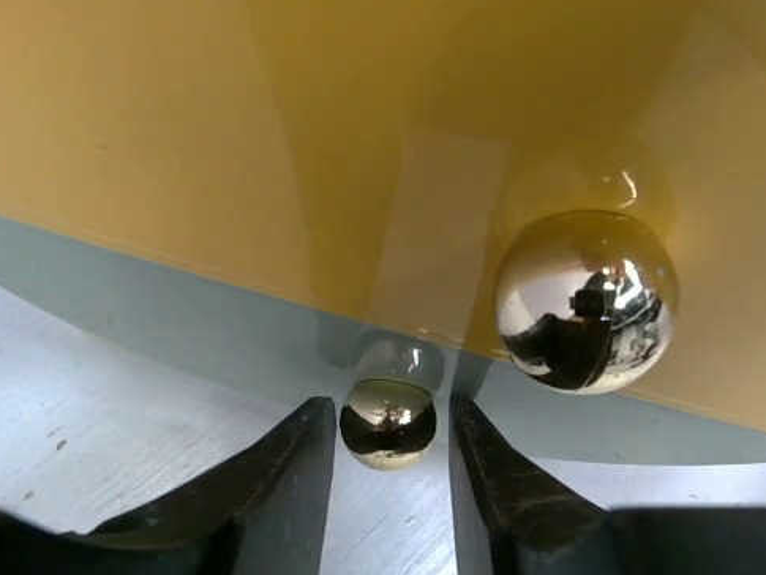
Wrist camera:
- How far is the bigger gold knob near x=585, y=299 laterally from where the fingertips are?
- 2.6 centimeters right
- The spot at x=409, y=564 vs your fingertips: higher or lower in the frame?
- lower
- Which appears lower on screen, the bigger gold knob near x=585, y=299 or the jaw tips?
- the jaw tips
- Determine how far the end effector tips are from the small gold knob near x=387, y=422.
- 1.3 centimeters
